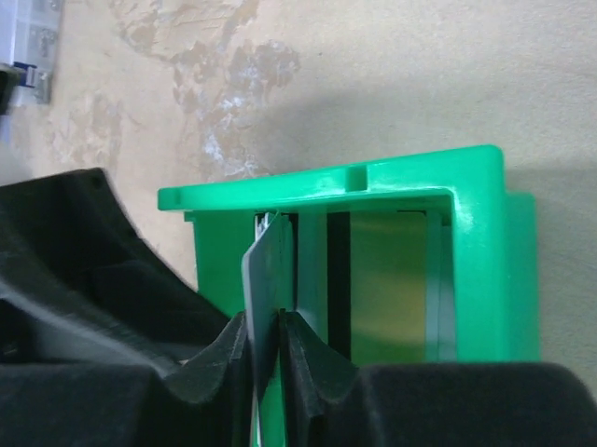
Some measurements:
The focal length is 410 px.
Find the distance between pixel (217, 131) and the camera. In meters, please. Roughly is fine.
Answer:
0.27 m.
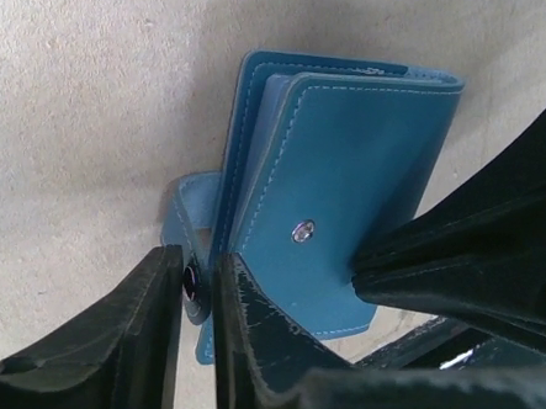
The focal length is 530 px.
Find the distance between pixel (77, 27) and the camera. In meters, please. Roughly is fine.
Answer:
0.13 m.
